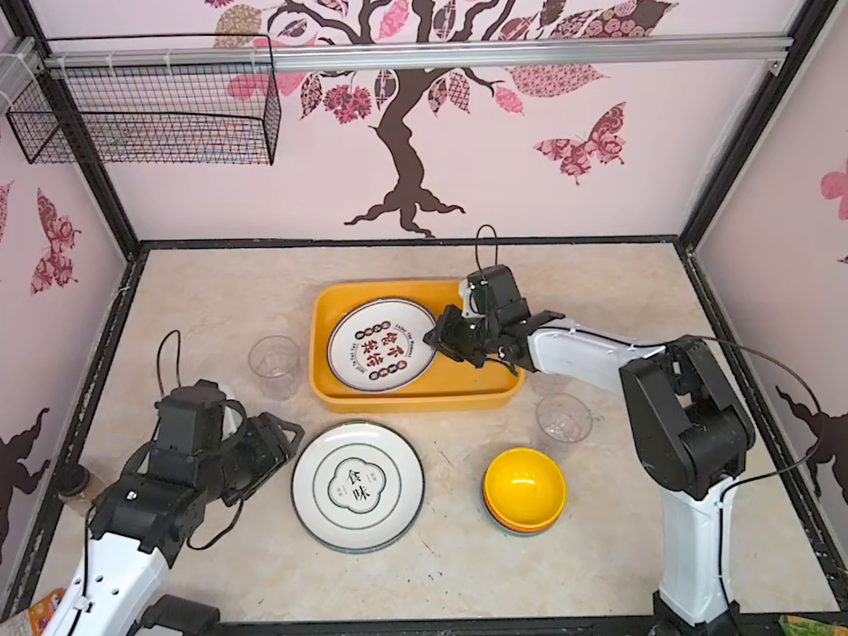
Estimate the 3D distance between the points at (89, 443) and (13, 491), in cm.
12.1
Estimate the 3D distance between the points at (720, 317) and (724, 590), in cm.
67.3
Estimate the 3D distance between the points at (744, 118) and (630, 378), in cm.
74.5
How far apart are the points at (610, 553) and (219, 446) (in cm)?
58.3
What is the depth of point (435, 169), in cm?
116.5
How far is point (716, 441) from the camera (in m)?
0.55
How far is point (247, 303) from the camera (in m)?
1.16
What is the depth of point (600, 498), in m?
0.89
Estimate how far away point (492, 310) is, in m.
0.81
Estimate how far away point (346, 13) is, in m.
0.92
